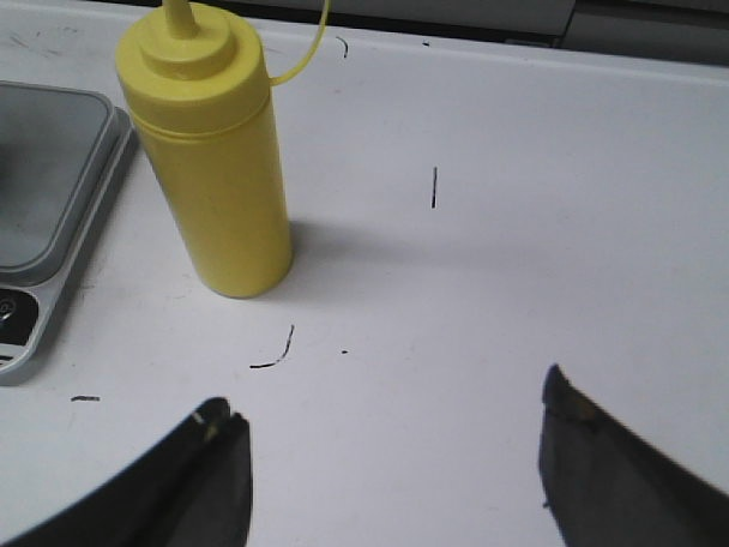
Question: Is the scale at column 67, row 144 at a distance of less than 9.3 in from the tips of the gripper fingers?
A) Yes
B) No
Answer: B

